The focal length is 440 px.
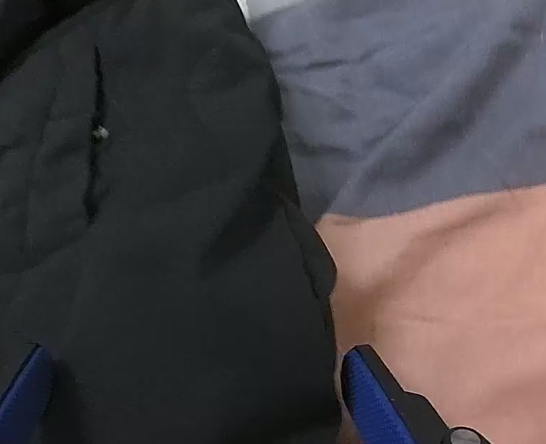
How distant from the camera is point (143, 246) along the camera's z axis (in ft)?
0.411

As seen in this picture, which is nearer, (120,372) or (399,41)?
(120,372)

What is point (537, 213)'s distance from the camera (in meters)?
0.131

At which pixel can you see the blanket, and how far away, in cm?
(512, 155), 14.3 cm

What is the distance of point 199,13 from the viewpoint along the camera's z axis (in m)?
0.190

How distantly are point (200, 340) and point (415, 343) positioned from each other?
6.8 cm

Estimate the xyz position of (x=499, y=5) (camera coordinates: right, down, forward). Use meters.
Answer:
(0.114, -0.103, 0.171)

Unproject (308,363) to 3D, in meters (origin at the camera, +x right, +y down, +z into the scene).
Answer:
(0.010, 0.035, 0.106)

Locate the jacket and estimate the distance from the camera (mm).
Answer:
(90, 220), 143 mm

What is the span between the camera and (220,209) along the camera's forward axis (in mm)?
126

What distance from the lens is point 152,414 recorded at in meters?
0.099

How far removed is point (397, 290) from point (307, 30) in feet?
0.465

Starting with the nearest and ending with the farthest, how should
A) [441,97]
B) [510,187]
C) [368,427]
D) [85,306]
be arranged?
[368,427], [85,306], [510,187], [441,97]

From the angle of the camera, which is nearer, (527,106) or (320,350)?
(320,350)

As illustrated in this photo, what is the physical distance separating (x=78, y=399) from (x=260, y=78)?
0.128 meters

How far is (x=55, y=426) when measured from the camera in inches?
3.91

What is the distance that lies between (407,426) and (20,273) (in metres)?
0.134

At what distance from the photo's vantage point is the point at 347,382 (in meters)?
0.111

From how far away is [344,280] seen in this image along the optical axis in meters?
0.149
